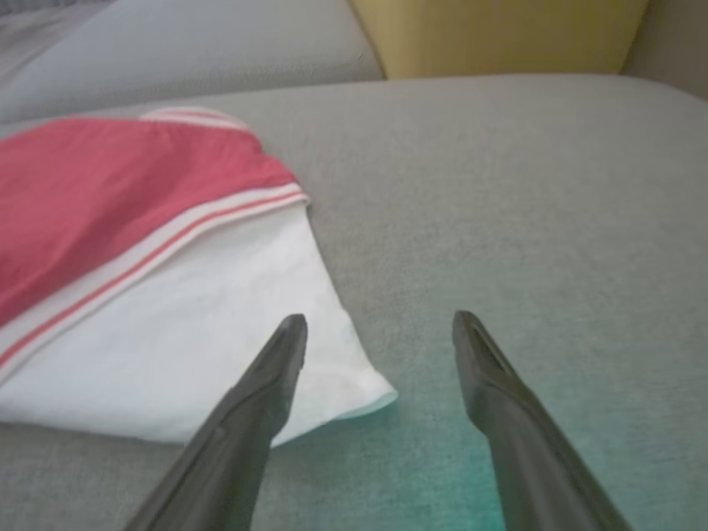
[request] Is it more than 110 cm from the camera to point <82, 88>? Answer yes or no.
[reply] No.
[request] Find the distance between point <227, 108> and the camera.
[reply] 30.5 cm.
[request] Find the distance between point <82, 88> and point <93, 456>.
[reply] 55.0 cm.
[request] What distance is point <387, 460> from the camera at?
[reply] 11.2 cm.
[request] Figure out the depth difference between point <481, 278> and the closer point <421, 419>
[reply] 3.9 cm.
